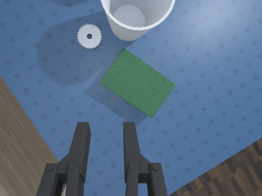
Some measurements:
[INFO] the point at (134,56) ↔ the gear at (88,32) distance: 88 millimetres
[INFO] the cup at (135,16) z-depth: 292 millimetres
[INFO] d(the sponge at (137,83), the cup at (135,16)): 118 millimetres
